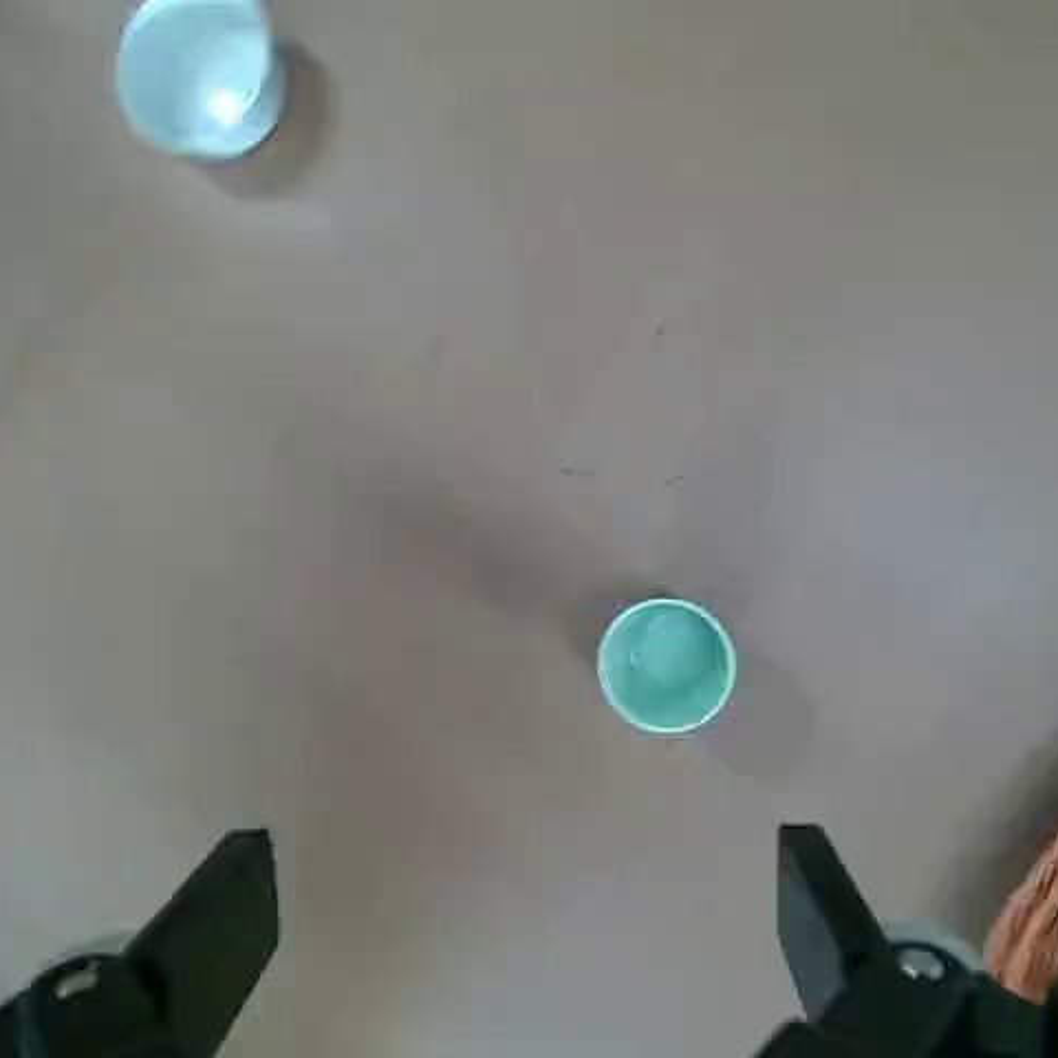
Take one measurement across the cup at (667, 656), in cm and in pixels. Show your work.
Physical span ≈ 8.8 cm
Opposite edges: (667, 598), (667, 735)
Span in the image = 735 − 598 = 137 px
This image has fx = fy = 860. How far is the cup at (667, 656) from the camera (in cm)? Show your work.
Depth = focal length × physical span / span in the image = 860 × 8.8 / 137 = 55.2 cm
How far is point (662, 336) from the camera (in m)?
0.572
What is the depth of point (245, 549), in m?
0.636
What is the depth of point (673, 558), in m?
0.569
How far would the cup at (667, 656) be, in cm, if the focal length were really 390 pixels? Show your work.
Depth = focal length × physical span / span in the image = 390 × 8.8 / 137 = 25.1 cm
